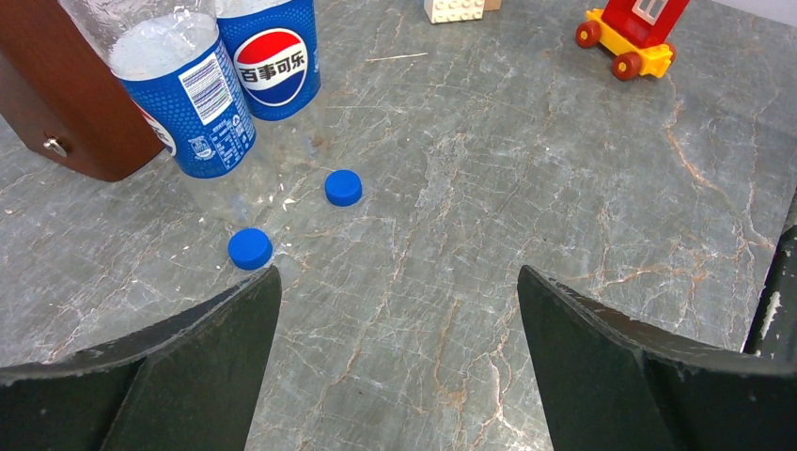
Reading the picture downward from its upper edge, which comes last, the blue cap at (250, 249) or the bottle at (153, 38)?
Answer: the blue cap
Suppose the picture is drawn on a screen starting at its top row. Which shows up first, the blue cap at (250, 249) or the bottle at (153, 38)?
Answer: the bottle
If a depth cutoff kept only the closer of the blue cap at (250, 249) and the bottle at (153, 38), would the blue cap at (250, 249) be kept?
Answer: no
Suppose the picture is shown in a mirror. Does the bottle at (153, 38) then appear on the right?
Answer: yes
